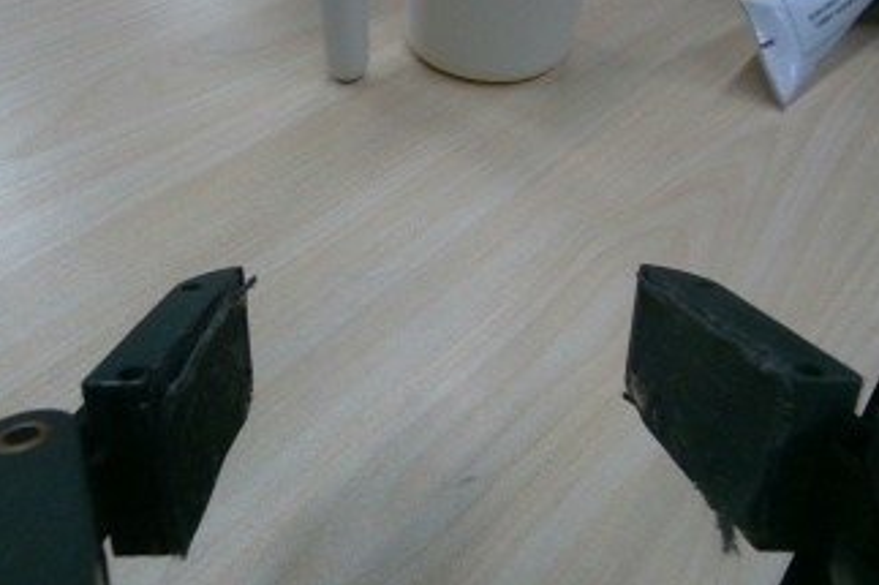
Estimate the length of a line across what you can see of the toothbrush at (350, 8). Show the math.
True size ≈ 1.7 cm
Opposite edges: (322, 8), (368, 8)
Apparent size = 368 − 322 = 46 px
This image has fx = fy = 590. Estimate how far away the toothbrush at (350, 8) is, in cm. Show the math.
Distance = focal length × true size ÷ apparent size = 590 × 1.7 ÷ 46 = 21.8 cm
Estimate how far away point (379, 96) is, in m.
0.235
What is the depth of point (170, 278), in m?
0.169
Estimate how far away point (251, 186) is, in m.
0.197
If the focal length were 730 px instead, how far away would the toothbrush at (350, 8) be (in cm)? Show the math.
Distance = focal length × true size ÷ apparent size = 730 × 1.7 ÷ 46 = 27.0 cm
